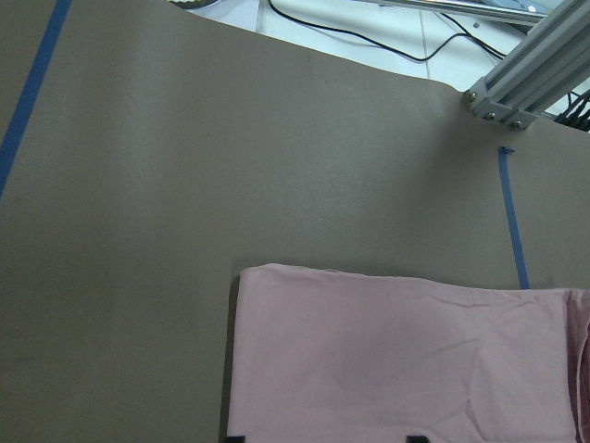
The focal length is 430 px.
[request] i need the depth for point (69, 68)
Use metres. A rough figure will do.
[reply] 0.31
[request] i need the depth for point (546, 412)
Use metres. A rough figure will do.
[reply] 0.32
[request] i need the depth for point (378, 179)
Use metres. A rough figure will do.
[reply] 0.36
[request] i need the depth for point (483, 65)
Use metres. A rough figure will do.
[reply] 0.65
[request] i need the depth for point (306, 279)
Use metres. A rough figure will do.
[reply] 0.30
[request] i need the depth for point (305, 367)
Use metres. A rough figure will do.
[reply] 0.28
